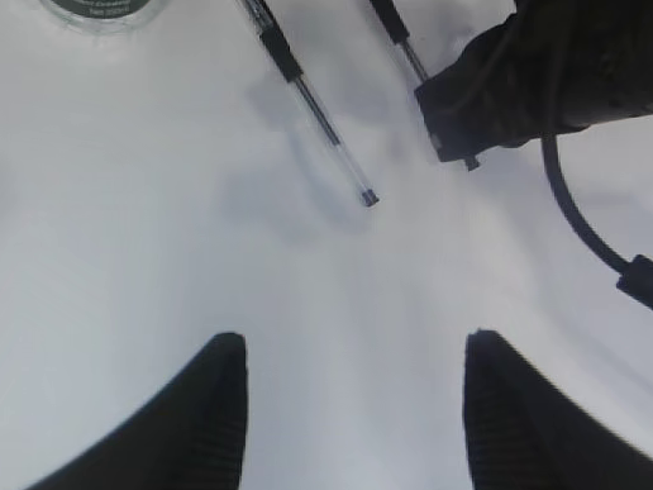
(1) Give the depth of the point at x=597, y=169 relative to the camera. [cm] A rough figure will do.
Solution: 41 cm
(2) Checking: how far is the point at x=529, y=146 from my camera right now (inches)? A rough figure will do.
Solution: 16 in
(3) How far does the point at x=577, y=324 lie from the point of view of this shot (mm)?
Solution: 388 mm
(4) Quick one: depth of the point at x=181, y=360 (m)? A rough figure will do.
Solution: 0.31 m
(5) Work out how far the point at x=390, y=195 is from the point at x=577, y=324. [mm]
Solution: 146 mm
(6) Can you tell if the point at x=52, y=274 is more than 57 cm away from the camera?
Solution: No
